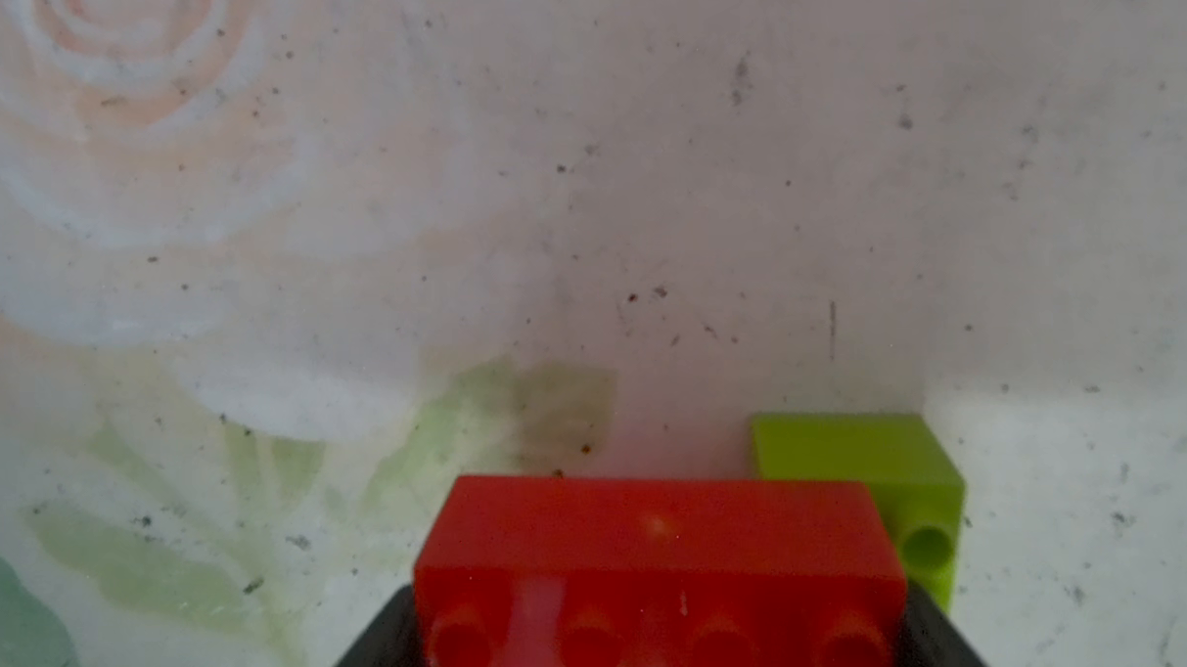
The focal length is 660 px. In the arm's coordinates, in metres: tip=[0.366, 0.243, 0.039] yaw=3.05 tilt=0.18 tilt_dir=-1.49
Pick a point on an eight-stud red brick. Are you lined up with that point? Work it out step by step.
Eight-stud red brick: at (657, 541)
Going straight down, the gripper lands at: (664, 612)
Offset right in the picture ≈ -0.001 m
Offset up in the picture ≈ 0.016 m
Picture right, in the arm's axes = (cos(yaw), sin(yaw)) = (cos(3.05), sin(3.05)) = (-0.996, 0.091)
Picture up, in the arm's axes = (-sin(yaw), cos(yaw)) = (-0.091, -0.996)
Move = offset right · picture right + offset up · picture up = -0.001 · (-0.996, 0.091) + 0.016 · (-0.091, -0.996) = (0.000, -0.016) m
New position = tip + move = (0.366, 0.243) + (0.000, -0.016) = (0.366, 0.227) m
Distance to move = √(0.000² + (-0.016)²) = 0.016 m
Lined up (within 0.02 m)? 0.016 < 0.02, so yes
